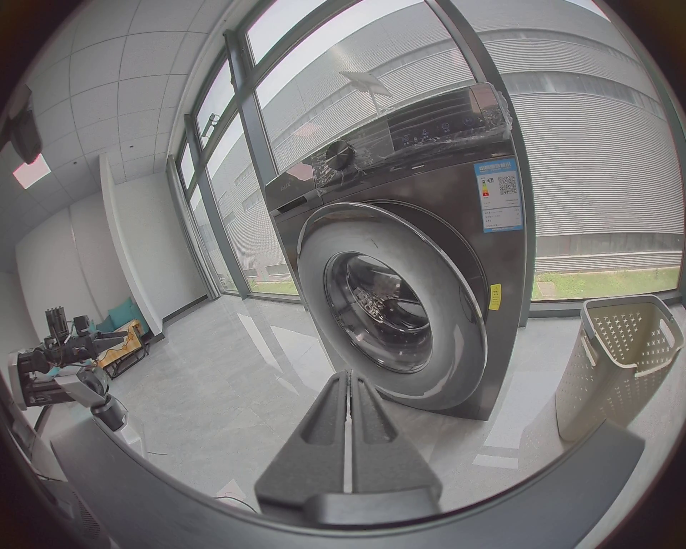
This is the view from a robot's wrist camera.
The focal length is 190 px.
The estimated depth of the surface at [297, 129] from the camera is 106.2 cm.
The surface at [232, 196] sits 183.2 cm from the camera.
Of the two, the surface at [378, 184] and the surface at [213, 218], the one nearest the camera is the surface at [378, 184].
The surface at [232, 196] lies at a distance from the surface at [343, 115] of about 159.8 cm.
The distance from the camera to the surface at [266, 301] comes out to 212.0 cm.
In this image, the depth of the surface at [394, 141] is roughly 26.4 cm.
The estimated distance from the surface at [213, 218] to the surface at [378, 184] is 259.7 cm.
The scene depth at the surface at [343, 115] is 86.7 cm.
